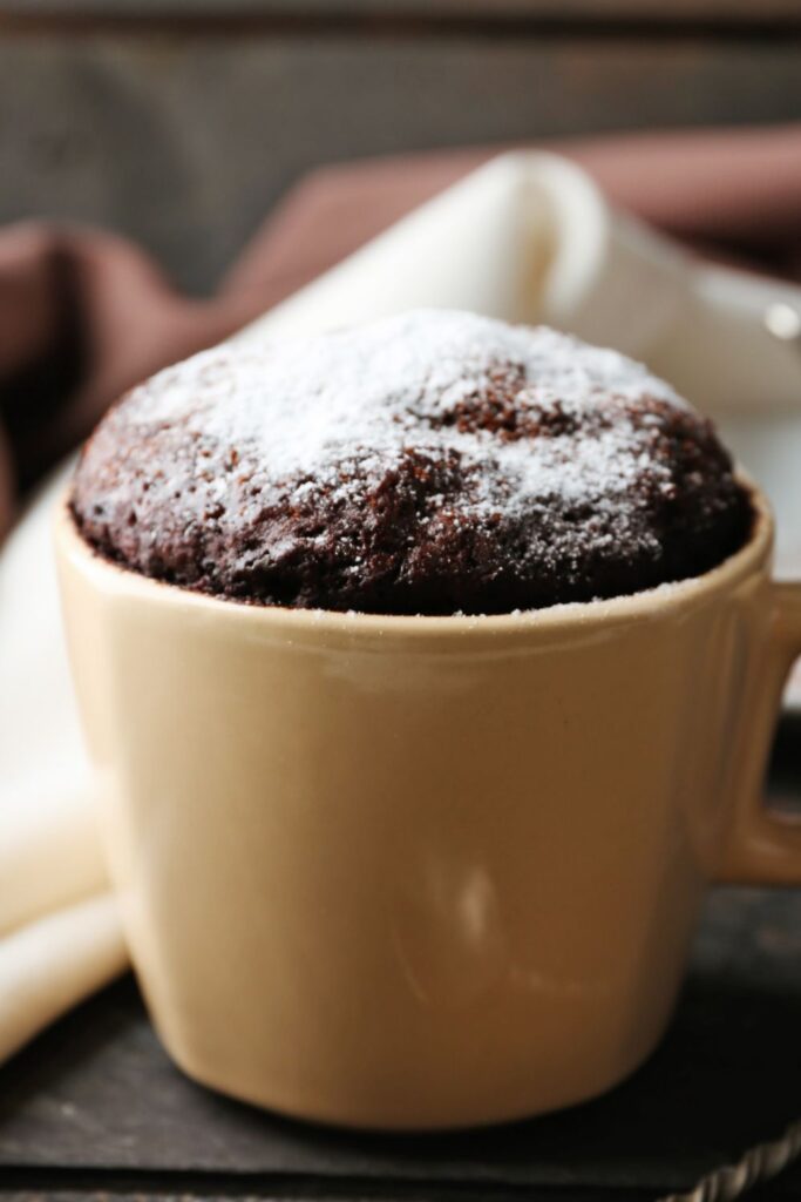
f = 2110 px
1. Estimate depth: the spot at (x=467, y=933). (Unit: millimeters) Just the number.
263
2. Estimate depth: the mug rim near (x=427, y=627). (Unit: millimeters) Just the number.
246
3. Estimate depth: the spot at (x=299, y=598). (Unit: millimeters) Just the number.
253
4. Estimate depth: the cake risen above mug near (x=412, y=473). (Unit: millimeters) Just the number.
257
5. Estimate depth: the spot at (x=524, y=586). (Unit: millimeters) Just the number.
253
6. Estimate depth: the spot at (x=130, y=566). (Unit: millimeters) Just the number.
263
